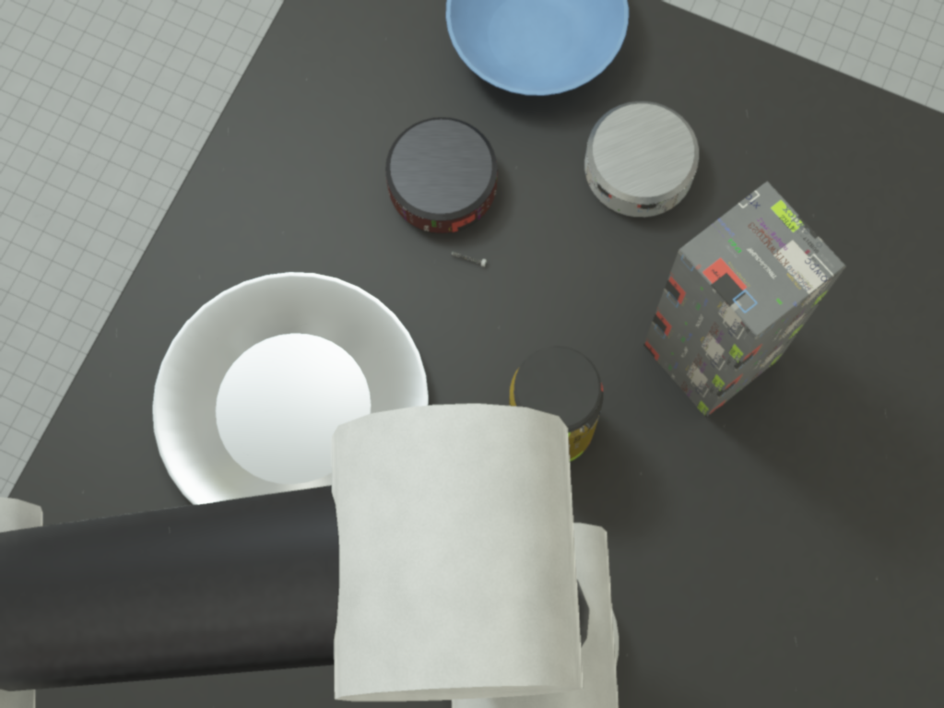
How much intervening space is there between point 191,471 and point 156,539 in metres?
0.43

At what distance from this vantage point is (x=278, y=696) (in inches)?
39.54

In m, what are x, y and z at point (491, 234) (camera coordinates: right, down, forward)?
(0.015, -0.092, 1.099)

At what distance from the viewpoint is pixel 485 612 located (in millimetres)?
525

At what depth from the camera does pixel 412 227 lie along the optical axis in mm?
1101

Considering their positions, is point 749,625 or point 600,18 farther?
point 600,18

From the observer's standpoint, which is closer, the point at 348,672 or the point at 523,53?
the point at 348,672

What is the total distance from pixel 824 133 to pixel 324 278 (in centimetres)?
40.8

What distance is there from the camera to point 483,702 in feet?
2.65

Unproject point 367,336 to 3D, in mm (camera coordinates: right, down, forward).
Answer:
(-78, -13, 1065)

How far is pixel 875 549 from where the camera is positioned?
1.03 m

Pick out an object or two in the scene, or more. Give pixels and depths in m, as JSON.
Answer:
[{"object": "box", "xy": [739, 298], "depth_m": 0.863}]

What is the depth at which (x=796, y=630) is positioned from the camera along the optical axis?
3.324ft

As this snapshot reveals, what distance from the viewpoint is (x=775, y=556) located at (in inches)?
40.47

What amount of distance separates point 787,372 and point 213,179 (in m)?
0.47

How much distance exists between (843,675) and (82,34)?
4.400 ft

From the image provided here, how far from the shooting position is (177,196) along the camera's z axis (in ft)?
3.64

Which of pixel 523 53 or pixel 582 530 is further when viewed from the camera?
pixel 523 53
